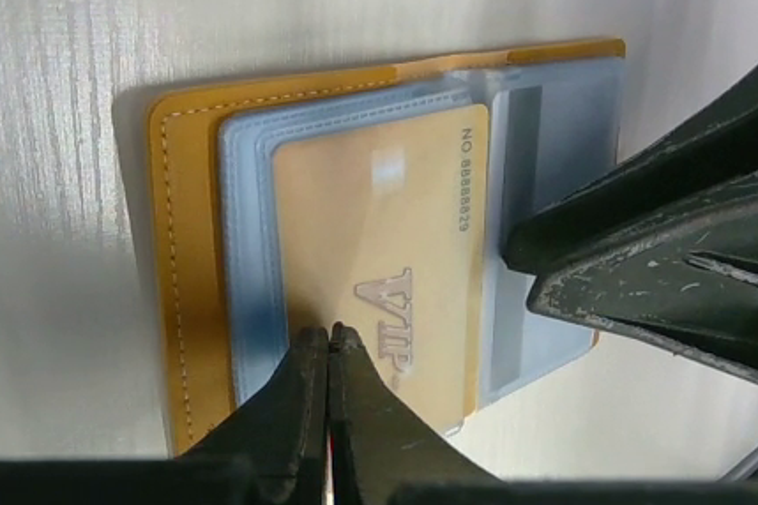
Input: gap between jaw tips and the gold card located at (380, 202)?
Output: 3.3 cm
